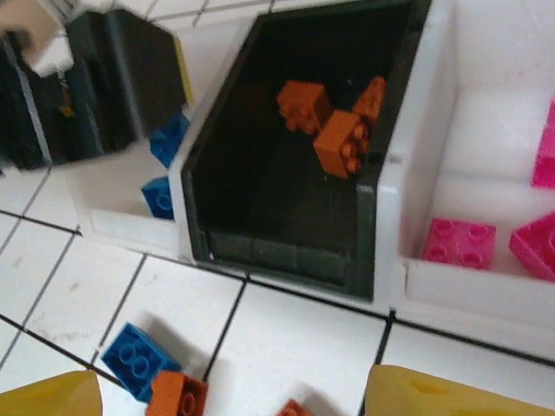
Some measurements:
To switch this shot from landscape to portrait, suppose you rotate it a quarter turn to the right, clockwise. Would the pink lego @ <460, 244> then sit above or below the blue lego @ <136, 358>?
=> Below
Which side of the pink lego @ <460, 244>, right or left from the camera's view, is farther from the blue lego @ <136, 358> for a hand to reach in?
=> Right
